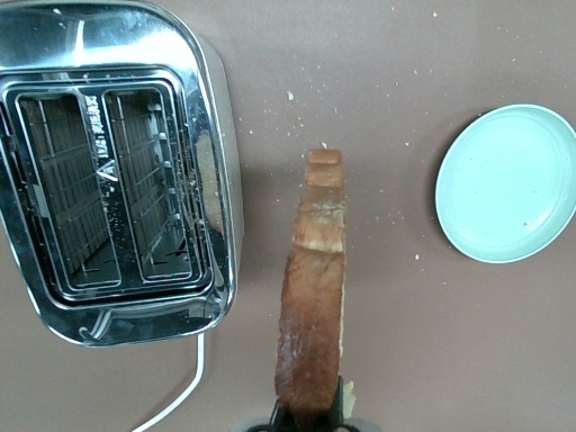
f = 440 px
1. How far off is the slice from whoever took this picture? Answer in a sentence.
That's 13.2 cm.
2. the pale mint-green round plate broader than 50 cm
Reply YES or NO.
NO
3. How wide does the hand have to open to take the slice? Answer in a sentence.
It's about 1.9 cm across.
4. How far off is the pale mint-green round plate from whoever took this picture? Tell me briefly.
Around 55.1 cm.
